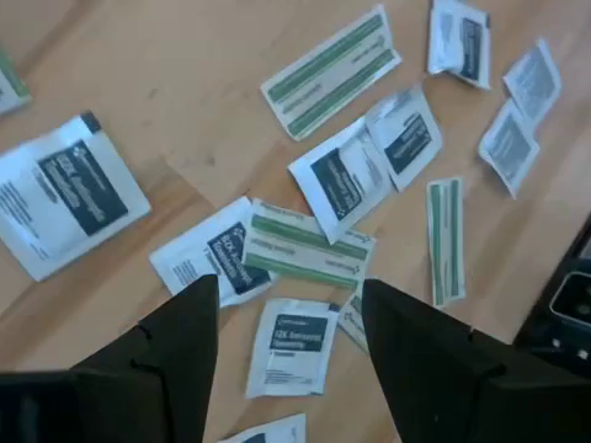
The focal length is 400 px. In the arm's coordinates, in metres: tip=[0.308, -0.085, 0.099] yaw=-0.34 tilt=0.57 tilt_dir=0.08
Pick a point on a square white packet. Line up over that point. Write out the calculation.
Square white packet: pixel (202, 252)
Spot straight below the gripper: (182, 243)
Offset right in the image ≈ 0.009 m
Offset up in the image ≈ -0.005 m
Image right, in the arm's axes = (cos(yaw), sin(yaw)) = (cos(-0.34), sin(-0.34)) = (0.943, -0.333)
Image up, in the arm's axes = (-sin(yaw), cos(yaw)) = (0.333, 0.943)
Move = offset right · image right + offset up · image up = 0.009 · (0.943, -0.333) + (-0.005) · (0.333, 0.943) = (0.007, -0.008) m
Goal = tip + move = (0.308, -0.085) + (0.007, -0.008) = (0.315, -0.093) m
Distance to move = √(0.007² + (-0.008)²) = 0.011 m
Lined up already (within 0.02 m)? 0.011 < 0.02, so yes
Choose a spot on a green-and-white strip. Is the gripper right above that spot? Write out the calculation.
Green-and-white strip: pixel (289, 250)
Spot straight below the gripper: (182, 243)
Offset right in the image ≈ 0.058 m
Offset up in the image ≈ -0.008 m
Image right, in the arm's axes = (cos(yaw), sin(yaw)) = (cos(-0.34), sin(-0.34)) = (0.943, -0.333)
Image up, in the arm's axes = (-sin(yaw), cos(yaw)) = (0.333, 0.943)
Move = offset right · image right + offset up · image up = 0.058 · (0.943, -0.333) + (-0.008) · (0.333, 0.943) = (0.052, -0.027) m
Goal = tip + move = (0.308, -0.085) + (0.052, -0.027) = (0.360, -0.112) m
Distance to move = √(0.052² + (-0.027)²) = 0.059 m
Lined up (within 0.02 m)? 0.059 ≥ 0.02, so no
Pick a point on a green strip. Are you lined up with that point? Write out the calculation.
Green strip: pixel (350, 86)
Spot straight below the gripper: (182, 243)
Offset right in the image ≈ 0.095 m
Offset up in the image ≈ 0.080 m
Image right, in the arm's axes = (cos(yaw), sin(yaw)) = (cos(-0.34), sin(-0.34)) = (0.943, -0.333)
Image up, in the arm's axes = (-sin(yaw), cos(yaw)) = (0.333, 0.943)
Move = offset right · image right + offset up · image up = 0.095 · (0.943, -0.333) + 0.080 · (0.333, 0.943) = (0.116, 0.044) m
Goal = tip + move = (0.308, -0.085) + (0.116, 0.044) = (0.424, -0.041) m
Distance to move = √(0.116² + 0.044²) = 0.124 m
Lined up (within 0.02 m)? 0.124 ≥ 0.02, so no
